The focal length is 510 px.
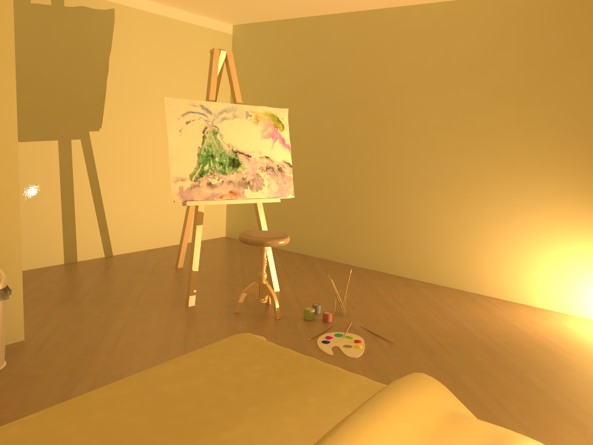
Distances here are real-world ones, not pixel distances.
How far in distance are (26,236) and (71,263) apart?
0.46 metres

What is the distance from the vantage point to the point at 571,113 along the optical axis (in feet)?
12.5

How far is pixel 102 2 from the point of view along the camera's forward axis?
14.7 ft

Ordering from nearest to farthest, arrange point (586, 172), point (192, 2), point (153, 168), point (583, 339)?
point (583, 339) < point (586, 172) < point (192, 2) < point (153, 168)

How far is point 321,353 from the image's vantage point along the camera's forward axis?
297 centimetres

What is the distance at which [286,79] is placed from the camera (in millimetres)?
5342

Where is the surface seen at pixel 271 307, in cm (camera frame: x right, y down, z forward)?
(-18, 61, 371)

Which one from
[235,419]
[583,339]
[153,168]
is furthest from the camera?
[153,168]

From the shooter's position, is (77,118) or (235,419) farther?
(77,118)

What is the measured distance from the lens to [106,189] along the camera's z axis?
4.76m

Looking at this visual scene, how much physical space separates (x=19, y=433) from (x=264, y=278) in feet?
7.44

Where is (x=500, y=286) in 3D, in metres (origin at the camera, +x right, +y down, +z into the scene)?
(1.68, 0.53, 4.23)

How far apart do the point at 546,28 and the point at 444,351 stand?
2543mm

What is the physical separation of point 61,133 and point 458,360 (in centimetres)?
358

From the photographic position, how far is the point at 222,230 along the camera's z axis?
239 inches

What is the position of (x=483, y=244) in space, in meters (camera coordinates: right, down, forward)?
(1.56, 0.19, 4.28)

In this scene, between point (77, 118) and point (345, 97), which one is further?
point (345, 97)

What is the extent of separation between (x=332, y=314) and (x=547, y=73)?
7.95 ft

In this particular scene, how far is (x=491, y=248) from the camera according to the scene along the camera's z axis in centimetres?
424

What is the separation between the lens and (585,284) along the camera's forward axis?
3850 mm

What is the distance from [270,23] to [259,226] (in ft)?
8.26

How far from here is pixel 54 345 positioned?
2.87 meters

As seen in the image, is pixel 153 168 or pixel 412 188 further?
pixel 153 168
